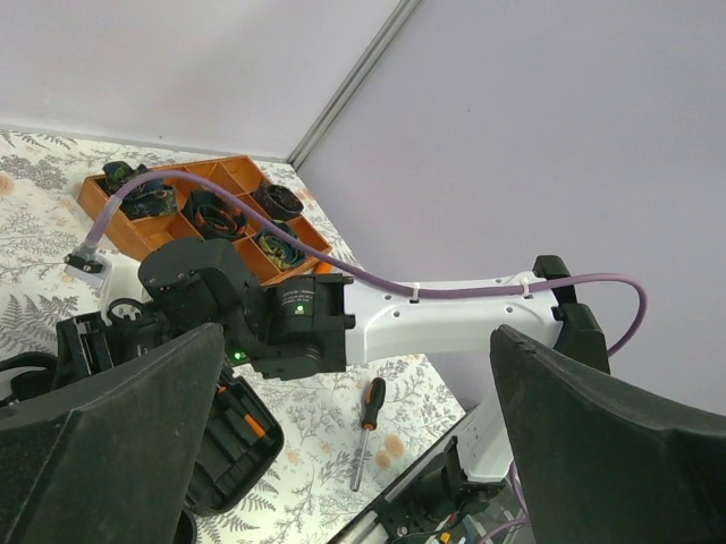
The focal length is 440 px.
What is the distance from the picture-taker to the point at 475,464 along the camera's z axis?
1.793 feet

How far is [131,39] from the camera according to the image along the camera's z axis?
24.99 inches

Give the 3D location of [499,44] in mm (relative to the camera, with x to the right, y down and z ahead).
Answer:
(254, -443, 828)

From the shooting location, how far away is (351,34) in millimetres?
888

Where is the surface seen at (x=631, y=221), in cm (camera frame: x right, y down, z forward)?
(45.4, -9.7, 74.6)

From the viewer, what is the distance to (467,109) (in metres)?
0.876

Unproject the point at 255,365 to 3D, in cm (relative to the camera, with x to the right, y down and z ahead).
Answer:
(-8.9, 7.0, 35.6)

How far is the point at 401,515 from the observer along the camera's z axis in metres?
0.611

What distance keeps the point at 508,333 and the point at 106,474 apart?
108mm

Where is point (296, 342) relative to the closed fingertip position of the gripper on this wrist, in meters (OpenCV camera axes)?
(-0.051, 0.033, 0.203)

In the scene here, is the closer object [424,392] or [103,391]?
[103,391]

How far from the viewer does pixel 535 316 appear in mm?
362

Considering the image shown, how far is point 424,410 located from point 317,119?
0.706 meters

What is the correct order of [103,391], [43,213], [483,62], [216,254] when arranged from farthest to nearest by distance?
[483,62]
[43,213]
[216,254]
[103,391]

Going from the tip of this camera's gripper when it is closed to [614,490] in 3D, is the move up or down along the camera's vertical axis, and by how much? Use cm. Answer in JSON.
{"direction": "down", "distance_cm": 1.9}

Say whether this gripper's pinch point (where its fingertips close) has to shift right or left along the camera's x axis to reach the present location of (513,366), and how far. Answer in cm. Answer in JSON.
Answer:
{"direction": "right", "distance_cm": 4.6}

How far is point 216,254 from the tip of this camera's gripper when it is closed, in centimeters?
20.3

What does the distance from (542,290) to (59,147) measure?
27.80 inches

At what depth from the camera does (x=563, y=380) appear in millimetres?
96

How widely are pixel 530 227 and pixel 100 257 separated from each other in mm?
719

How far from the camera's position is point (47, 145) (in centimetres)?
64.4

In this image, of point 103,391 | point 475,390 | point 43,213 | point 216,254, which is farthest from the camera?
point 475,390

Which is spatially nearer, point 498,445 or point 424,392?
point 498,445

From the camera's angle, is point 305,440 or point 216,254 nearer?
point 216,254

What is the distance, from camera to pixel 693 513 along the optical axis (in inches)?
2.40

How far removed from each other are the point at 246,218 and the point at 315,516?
1.607 ft

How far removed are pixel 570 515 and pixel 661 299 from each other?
0.791 m
